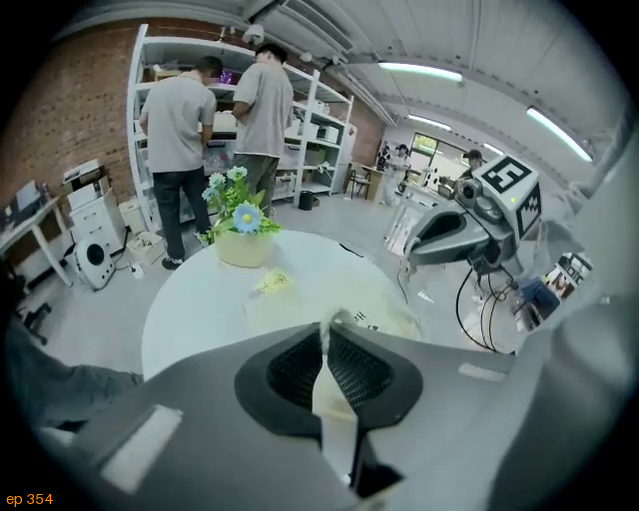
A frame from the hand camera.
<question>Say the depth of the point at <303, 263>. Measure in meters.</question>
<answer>0.32 m</answer>
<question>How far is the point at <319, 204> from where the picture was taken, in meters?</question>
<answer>2.42 m</answer>
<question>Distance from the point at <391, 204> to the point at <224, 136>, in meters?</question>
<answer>3.29 m</answer>
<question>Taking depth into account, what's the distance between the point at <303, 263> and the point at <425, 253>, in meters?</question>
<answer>0.23 m</answer>
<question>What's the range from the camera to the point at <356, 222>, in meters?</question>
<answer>2.27 m</answer>
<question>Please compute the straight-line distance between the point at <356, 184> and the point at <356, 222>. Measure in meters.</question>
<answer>1.70 m</answer>
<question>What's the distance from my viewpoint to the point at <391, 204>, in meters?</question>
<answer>3.21 m</answer>
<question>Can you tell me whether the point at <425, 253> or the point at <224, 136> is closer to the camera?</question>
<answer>the point at <425, 253></answer>
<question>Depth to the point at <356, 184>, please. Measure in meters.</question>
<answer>3.48 m</answer>
